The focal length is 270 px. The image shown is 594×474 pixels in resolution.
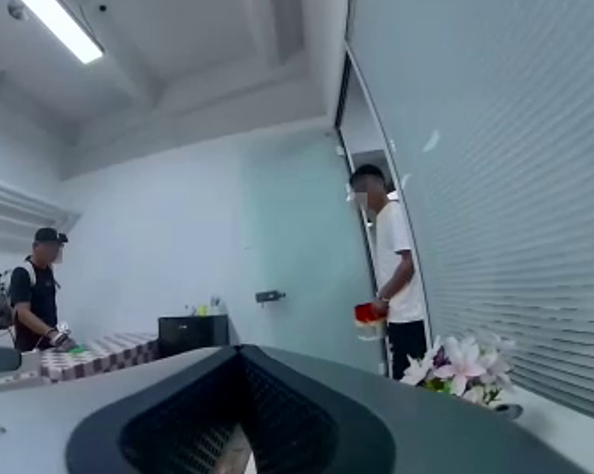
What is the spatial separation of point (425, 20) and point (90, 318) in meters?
3.196

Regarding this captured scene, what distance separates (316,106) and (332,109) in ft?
1.227

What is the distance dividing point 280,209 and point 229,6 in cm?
197.0

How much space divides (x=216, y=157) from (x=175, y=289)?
1.248 metres

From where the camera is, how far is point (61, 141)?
2.409m

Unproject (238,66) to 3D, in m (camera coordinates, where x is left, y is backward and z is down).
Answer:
(0.599, -2.600, -1.893)

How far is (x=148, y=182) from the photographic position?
2316 millimetres

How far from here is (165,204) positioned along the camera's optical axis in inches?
89.34

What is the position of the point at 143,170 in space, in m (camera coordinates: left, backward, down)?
(1.517, -2.348, -0.663)

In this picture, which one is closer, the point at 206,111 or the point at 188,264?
the point at 188,264

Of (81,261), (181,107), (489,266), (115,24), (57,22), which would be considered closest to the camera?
(489,266)

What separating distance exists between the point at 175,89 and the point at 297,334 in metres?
2.830

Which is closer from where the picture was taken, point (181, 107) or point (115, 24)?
point (115, 24)

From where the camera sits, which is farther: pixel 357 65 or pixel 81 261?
pixel 81 261

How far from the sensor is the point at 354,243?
214.4cm

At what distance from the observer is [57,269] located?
2220mm

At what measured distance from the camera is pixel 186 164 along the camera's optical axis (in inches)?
91.59

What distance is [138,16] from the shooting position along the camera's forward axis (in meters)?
1.685

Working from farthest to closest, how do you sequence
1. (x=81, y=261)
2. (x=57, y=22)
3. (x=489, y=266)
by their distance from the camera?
(x=81, y=261)
(x=57, y=22)
(x=489, y=266)

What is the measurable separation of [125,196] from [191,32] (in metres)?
1.791

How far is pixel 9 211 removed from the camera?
172.6cm

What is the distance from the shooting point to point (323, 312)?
208.1 centimetres

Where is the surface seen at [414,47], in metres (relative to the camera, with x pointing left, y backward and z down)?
(-0.426, -0.780, -0.628)
